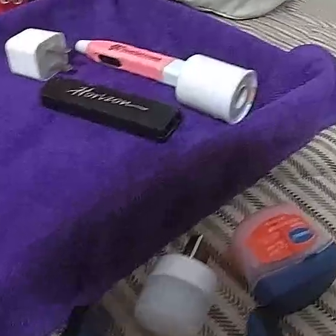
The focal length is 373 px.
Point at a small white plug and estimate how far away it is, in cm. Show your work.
Position in the image: (174, 306)
Endpoints: (145, 283), (210, 308)
Size in the image = sqrt((210 - 145)**2 + (308 - 283)**2) = 70 px
True size ~ 2.2 cm
Depth = focal length * true size / size in the image = 373 * 2.2 / 70 = 11.7 cm
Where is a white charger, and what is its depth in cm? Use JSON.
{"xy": [33, 55], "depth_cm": 19.6}
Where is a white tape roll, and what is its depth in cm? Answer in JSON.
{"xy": [216, 87], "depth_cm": 16.4}
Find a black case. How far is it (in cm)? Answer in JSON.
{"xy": [110, 109], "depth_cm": 17.7}
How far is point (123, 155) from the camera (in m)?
0.169
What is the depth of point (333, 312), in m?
0.126
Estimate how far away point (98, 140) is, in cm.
17.7
